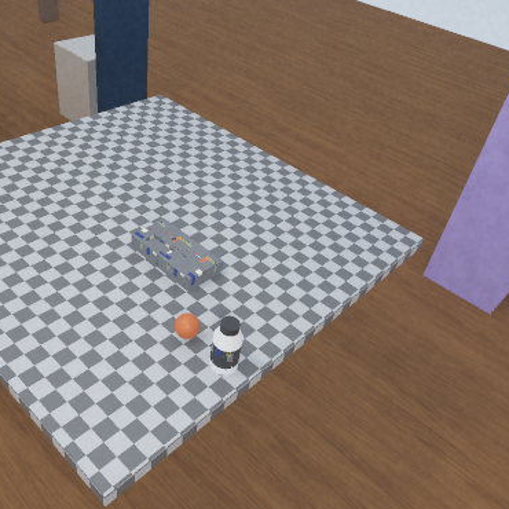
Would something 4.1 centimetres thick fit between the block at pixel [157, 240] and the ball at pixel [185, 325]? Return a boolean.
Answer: true
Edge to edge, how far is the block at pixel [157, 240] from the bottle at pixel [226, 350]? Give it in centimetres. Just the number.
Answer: 14.8
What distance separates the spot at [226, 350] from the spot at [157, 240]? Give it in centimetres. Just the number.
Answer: 32.2
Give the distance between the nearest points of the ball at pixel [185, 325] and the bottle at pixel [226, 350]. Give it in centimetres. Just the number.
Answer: 3.9
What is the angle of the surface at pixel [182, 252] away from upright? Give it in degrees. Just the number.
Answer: 90
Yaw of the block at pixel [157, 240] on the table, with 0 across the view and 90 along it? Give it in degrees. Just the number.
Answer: 42
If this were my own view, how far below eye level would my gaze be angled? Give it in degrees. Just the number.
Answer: 39
